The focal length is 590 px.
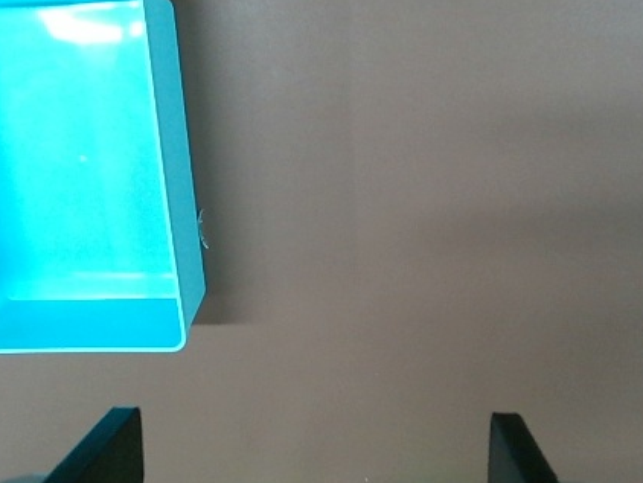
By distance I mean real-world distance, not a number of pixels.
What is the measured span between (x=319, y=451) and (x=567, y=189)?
0.397 m

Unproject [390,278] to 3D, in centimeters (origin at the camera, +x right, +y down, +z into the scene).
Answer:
(7.2, 3.8, 61.1)

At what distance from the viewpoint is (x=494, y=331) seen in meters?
0.618

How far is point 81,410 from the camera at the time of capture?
69.3 cm

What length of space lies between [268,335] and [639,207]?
1.317ft

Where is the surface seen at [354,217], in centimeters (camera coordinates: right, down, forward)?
(3.3, -2.5, 59.4)

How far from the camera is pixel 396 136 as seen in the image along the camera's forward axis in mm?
566

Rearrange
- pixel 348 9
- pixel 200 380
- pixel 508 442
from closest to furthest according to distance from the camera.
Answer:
1. pixel 508 442
2. pixel 348 9
3. pixel 200 380

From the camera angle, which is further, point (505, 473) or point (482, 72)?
point (482, 72)

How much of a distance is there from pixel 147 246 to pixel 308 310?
0.181 metres

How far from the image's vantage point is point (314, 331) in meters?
0.637

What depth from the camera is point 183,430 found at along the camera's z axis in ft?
2.261

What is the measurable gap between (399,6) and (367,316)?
1.015 feet

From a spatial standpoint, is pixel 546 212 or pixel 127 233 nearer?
pixel 546 212

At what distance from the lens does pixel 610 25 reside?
1.696ft

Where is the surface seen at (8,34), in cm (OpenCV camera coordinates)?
(-29.9, -19.8, 57.2)

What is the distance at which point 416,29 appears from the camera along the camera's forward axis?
1.753ft

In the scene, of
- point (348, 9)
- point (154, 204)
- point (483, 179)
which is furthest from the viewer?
point (154, 204)

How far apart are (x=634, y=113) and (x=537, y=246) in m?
0.156

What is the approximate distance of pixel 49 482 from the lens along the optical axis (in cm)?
12.1

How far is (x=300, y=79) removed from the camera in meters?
0.559

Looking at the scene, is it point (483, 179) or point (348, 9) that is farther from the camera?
point (483, 179)

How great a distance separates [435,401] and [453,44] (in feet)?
1.233
